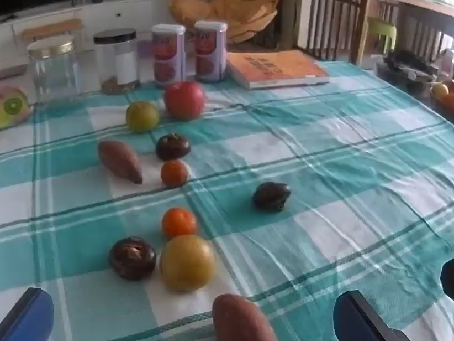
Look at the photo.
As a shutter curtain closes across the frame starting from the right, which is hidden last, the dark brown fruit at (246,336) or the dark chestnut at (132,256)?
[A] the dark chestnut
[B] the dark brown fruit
[A] the dark chestnut

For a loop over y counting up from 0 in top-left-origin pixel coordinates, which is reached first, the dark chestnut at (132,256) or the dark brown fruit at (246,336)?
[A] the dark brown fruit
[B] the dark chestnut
[B] the dark chestnut

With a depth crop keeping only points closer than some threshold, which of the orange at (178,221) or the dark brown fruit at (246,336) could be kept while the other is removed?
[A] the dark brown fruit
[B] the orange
[A] the dark brown fruit

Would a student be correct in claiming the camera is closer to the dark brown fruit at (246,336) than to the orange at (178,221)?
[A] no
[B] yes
[B] yes

